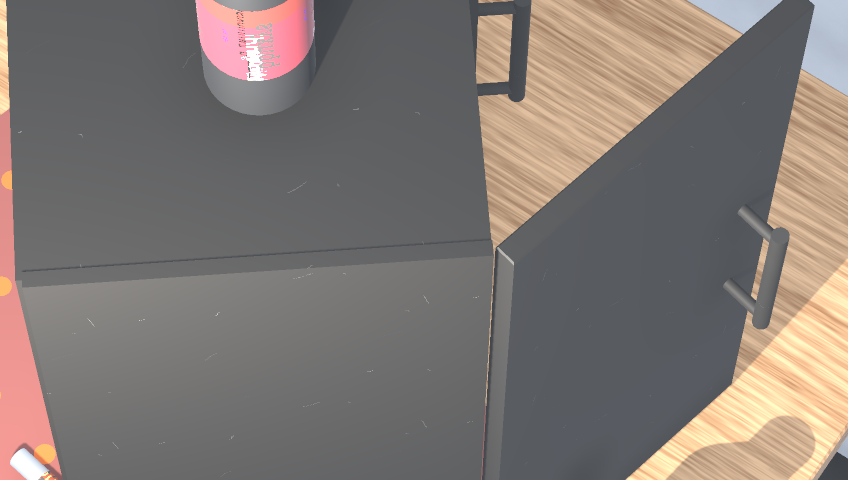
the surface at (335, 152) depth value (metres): 1.88
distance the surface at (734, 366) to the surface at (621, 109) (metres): 0.22
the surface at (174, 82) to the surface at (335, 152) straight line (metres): 0.09
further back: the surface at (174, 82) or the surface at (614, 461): surface at (614, 461)
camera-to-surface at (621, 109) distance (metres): 2.50
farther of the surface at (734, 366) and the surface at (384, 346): surface at (734, 366)
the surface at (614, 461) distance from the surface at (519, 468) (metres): 0.18
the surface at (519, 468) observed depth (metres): 2.15
